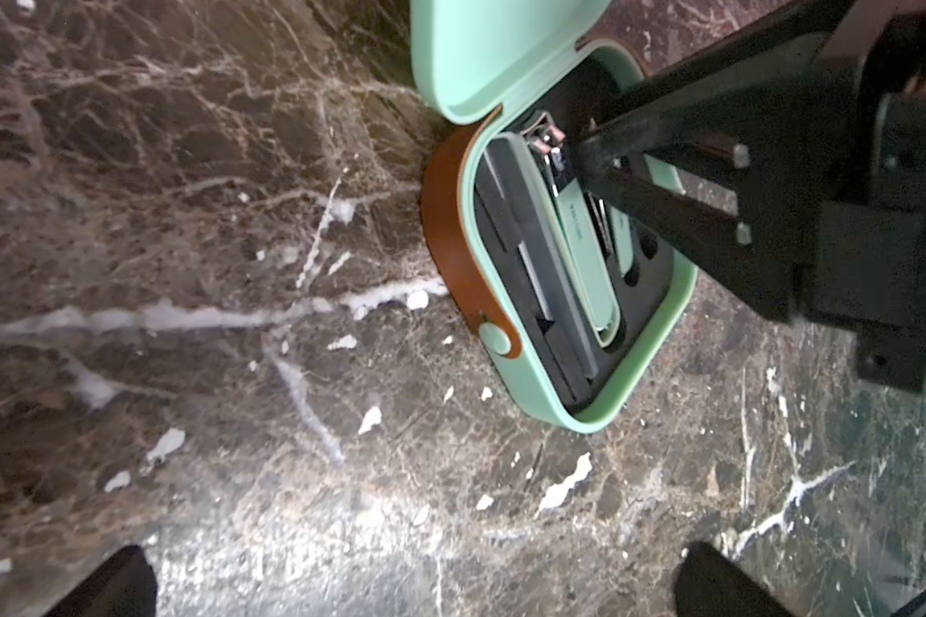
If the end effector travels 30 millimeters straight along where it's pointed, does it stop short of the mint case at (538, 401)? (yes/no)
yes
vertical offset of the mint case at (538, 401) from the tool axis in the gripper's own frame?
down: 23 millimeters
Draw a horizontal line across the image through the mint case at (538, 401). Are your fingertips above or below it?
below
